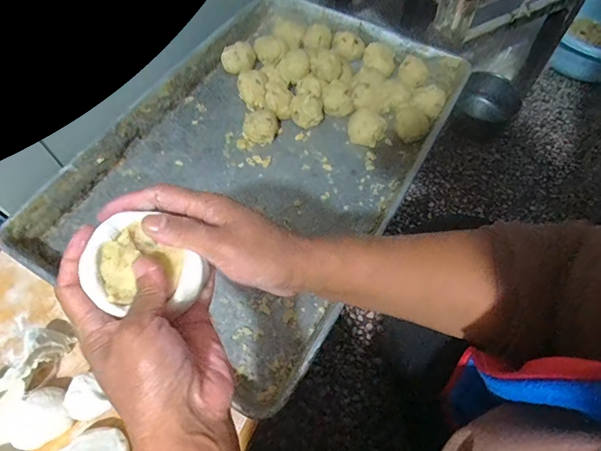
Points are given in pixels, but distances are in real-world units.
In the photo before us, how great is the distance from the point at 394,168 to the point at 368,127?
0.07 m

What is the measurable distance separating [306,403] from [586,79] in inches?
40.86

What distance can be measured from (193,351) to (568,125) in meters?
1.08

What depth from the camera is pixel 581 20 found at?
1130 mm

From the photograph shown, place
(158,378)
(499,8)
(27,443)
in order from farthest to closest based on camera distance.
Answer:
(499,8)
(27,443)
(158,378)

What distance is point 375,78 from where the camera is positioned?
598 mm

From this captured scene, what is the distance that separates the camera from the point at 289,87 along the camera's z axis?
0.64 m

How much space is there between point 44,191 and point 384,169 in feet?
1.46

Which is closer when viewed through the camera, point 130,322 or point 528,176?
point 130,322

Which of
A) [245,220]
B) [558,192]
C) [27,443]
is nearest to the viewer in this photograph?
[245,220]

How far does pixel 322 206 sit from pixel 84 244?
32.3cm

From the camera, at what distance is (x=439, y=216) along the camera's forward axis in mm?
846

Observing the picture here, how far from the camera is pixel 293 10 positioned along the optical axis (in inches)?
28.32

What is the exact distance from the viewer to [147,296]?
0.25m

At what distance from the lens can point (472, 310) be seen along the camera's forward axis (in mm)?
280

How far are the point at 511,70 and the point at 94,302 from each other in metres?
1.08

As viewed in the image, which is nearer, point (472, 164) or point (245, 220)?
point (245, 220)

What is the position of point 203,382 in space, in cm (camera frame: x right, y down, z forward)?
(-5.9, 9.5, 24.4)

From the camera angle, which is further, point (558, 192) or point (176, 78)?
point (558, 192)

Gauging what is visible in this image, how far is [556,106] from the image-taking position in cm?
100.2

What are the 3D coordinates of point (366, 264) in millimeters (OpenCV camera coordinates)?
(48, 28, 285)

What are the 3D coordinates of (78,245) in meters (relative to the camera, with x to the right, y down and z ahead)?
(-0.147, 0.013, 0.269)

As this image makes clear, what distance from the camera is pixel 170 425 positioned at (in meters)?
0.22
